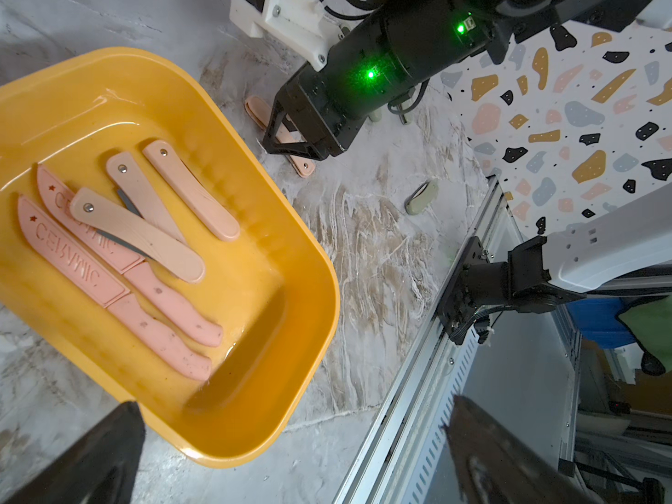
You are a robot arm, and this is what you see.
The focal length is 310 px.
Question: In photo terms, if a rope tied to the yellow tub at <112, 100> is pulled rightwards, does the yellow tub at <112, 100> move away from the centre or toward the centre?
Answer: Toward the centre

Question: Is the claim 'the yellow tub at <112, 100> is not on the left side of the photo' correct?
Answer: No

